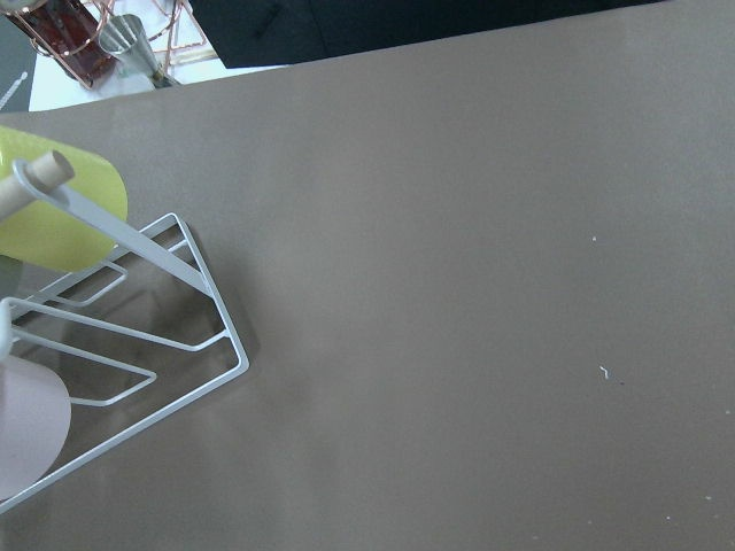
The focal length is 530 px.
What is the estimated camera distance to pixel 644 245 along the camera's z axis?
345 millimetres

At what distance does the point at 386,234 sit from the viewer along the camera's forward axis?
37.9 centimetres

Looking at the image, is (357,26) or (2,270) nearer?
(2,270)

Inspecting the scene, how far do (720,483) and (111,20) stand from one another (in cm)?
56.9

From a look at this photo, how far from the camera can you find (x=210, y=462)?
0.35 metres

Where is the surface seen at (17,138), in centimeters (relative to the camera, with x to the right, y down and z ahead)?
(-17.6, -7.0, 26.6)

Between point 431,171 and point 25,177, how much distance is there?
254 millimetres

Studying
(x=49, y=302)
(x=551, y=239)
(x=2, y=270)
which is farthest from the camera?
(x=49, y=302)

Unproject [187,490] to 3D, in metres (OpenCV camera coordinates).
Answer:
(-0.118, 0.139, 0.349)

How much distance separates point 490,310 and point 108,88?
496 millimetres

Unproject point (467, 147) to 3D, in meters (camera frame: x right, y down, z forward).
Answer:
(0.072, -0.095, 0.388)

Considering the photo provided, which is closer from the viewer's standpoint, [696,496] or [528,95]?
[696,496]

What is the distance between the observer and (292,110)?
42.4 cm

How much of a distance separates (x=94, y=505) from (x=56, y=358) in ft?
0.36

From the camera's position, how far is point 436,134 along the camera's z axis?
396 millimetres

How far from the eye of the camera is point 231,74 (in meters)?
0.54

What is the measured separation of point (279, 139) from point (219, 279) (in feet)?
0.39

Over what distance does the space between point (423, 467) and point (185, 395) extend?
6.48 inches

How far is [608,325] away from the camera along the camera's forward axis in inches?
13.17

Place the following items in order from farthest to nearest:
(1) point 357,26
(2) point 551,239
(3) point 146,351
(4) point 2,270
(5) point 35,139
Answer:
(1) point 357,26
(3) point 146,351
(2) point 551,239
(4) point 2,270
(5) point 35,139

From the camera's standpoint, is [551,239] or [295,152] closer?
[551,239]

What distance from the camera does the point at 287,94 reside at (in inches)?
16.91

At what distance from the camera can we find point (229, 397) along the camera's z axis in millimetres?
363
